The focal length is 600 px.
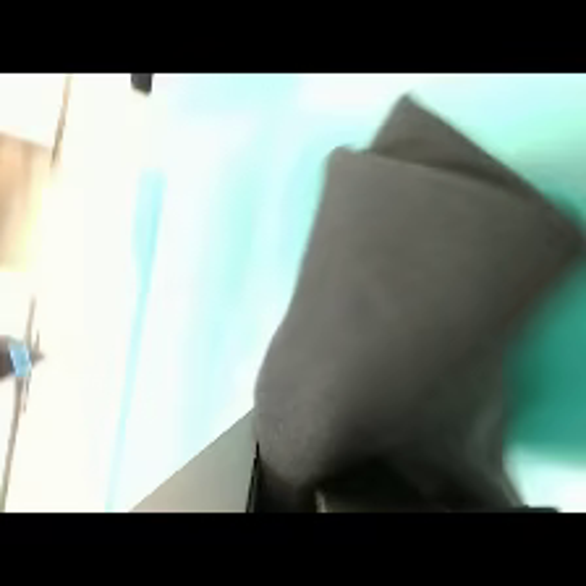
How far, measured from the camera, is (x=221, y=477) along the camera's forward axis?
0.119m

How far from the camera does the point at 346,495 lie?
11.2 centimetres

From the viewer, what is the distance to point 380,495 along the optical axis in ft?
0.358
